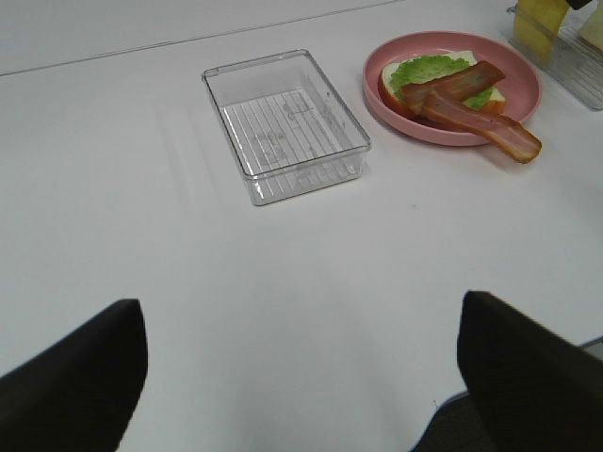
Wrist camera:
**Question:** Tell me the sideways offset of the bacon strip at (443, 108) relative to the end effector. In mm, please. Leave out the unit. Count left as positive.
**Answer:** -164

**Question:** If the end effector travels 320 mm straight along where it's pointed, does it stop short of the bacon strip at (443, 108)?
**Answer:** Yes

